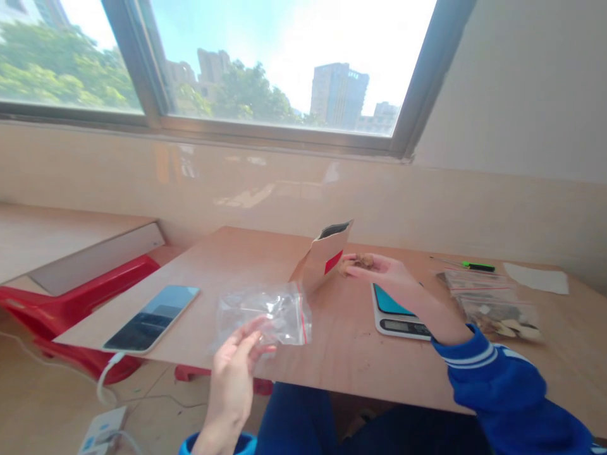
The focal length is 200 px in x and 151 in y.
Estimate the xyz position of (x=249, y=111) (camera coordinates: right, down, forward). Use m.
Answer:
(-0.817, -2.421, 3.296)

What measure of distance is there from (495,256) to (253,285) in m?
0.797

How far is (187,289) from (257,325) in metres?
0.269

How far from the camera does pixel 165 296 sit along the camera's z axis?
0.473 m

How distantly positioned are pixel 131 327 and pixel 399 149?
78.5cm

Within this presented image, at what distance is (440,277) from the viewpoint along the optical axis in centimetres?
53.2

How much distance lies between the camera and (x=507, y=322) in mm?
378

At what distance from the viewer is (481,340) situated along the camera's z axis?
0.213 metres

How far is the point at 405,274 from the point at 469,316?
29.3 cm

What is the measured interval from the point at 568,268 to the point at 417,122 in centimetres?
78.7

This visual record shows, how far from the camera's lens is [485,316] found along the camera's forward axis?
38.9cm

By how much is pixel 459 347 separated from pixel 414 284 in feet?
0.322

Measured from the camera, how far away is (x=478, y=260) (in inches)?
24.71

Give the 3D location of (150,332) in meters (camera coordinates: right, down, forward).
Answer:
(-0.267, 0.248, 0.387)

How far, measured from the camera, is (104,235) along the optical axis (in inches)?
29.79

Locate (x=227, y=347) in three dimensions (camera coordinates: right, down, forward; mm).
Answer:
(-98, 213, 279)

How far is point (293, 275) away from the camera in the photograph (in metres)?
0.456

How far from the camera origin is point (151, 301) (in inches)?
18.09
